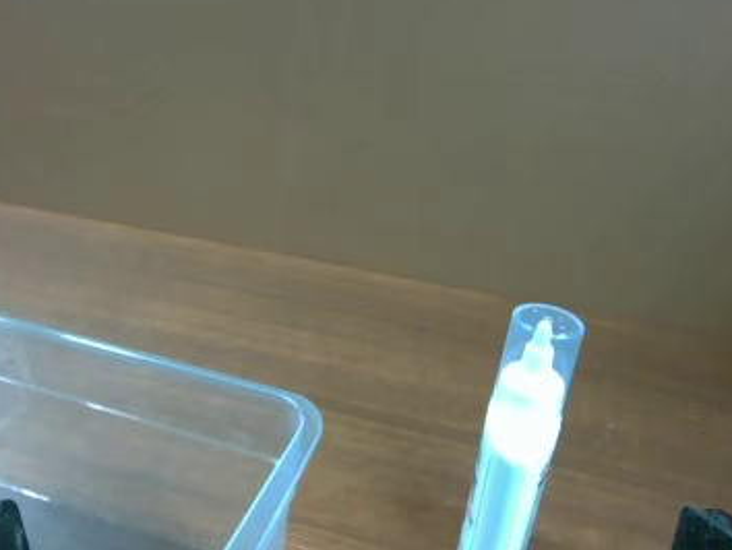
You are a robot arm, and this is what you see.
To come at the bottle at (x=542, y=348) from its side facing the gripper, should you approach it from its right or left, in the camera's view?
A) right
B) left
=> B) left
To grab the bottle at (x=542, y=348), should the gripper head left or right in the camera's view?
A) left
B) right
=> B) right
